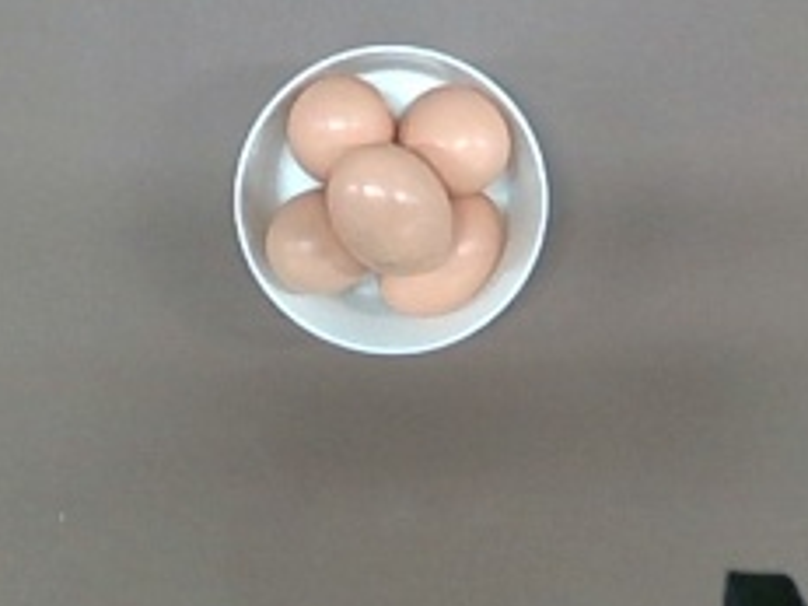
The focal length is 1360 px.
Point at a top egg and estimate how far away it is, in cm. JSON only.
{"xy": [341, 117], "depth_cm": 51.2}
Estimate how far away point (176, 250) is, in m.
0.568
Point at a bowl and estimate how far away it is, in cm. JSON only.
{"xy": [351, 320], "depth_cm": 53.2}
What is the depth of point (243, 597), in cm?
58.5
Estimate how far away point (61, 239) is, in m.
0.567
